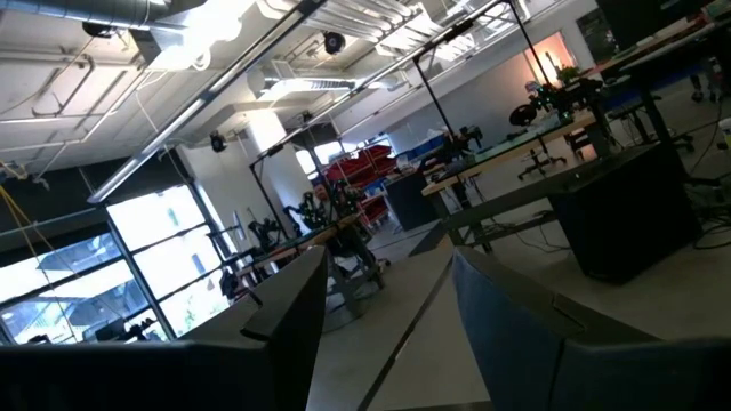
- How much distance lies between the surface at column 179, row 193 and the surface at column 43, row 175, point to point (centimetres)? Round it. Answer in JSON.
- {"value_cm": 177}
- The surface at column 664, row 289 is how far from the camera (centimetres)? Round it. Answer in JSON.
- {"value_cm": 183}
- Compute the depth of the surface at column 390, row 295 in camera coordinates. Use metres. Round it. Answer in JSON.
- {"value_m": 3.51}
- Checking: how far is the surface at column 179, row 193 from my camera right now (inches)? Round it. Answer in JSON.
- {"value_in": 228}
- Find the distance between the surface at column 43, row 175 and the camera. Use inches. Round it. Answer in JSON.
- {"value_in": 206}
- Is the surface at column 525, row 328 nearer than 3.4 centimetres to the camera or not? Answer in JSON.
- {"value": false}
